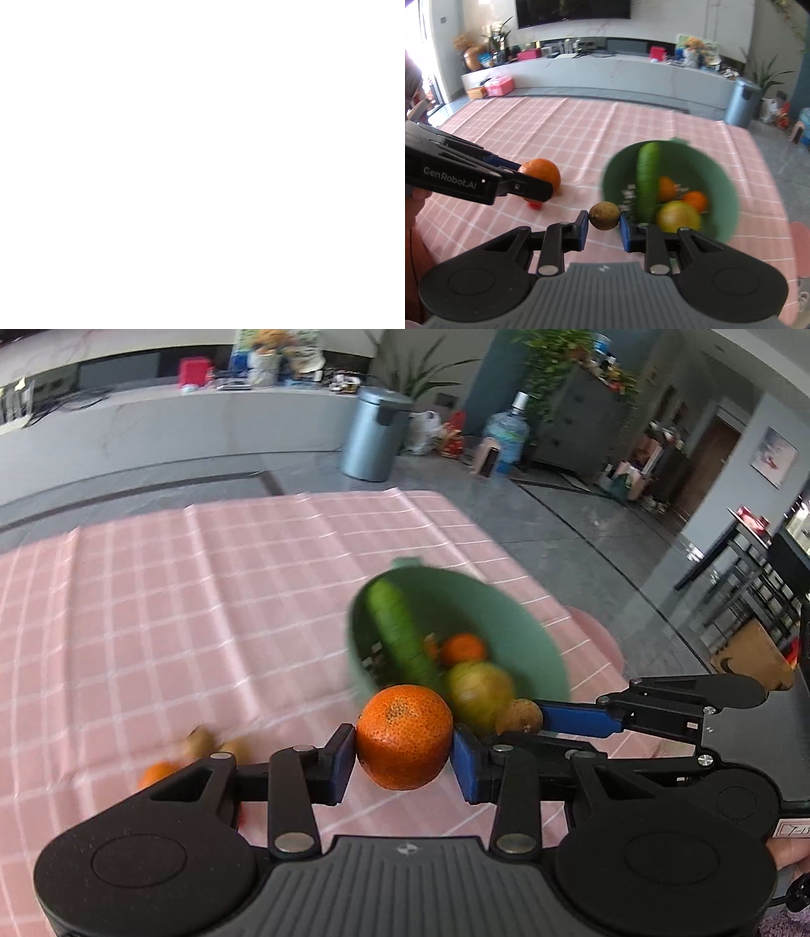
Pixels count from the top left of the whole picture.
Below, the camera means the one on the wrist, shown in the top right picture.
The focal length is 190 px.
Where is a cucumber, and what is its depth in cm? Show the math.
Pixel: (647, 182)
Endpoints: (636, 182), (658, 182)
Span in the image = 658 - 636 = 22 px
Real span: about 3.2 cm
Depth = focal length * real span / span in the image = 190 * 3.2 / 22 = 27.6 cm
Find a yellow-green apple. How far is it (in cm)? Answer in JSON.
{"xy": [678, 219], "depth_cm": 21.7}
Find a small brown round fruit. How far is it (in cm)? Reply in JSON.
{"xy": [604, 215], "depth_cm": 13.7}
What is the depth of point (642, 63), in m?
1.405
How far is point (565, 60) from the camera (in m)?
1.521
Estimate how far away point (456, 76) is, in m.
1.848
